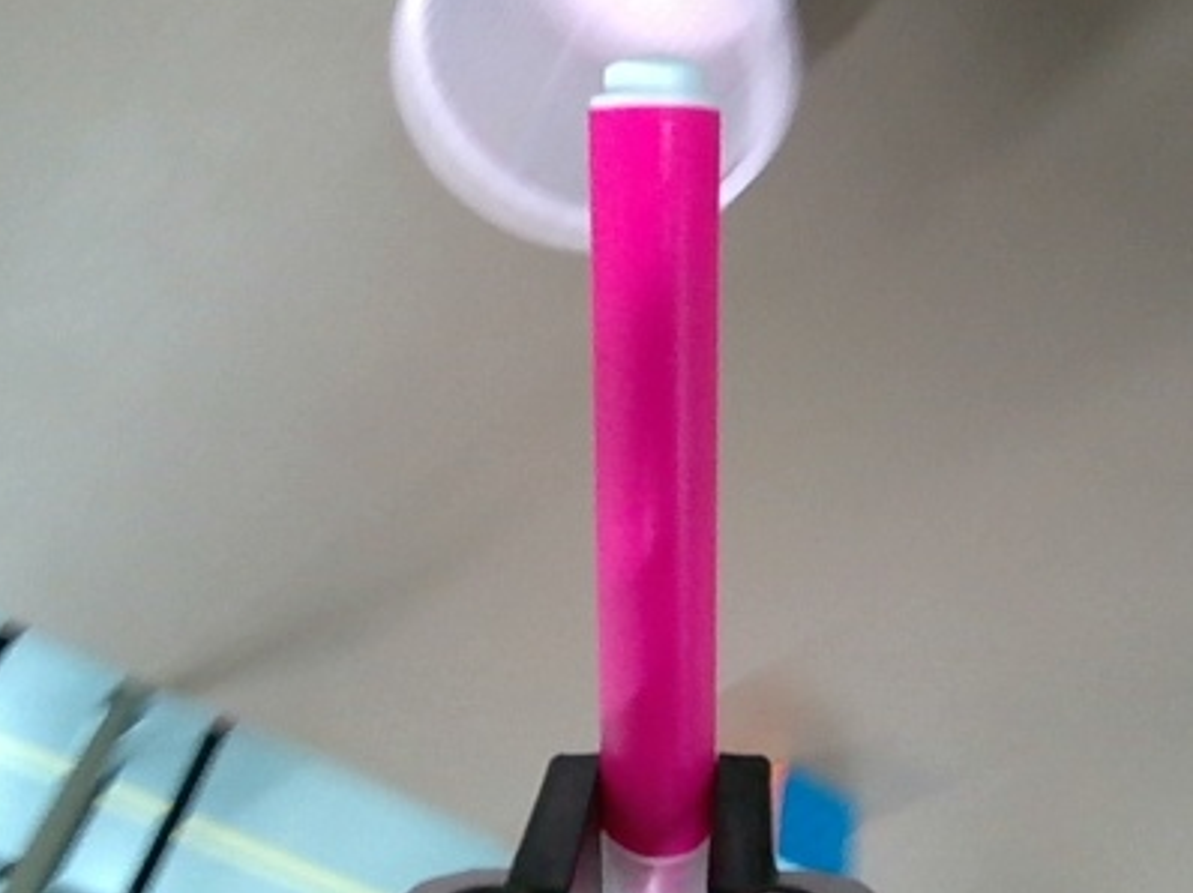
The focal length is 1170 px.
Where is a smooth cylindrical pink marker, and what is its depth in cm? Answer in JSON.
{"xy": [654, 124], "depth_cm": 11.5}
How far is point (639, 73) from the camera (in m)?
0.116
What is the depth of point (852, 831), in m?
0.659
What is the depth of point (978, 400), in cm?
43.9
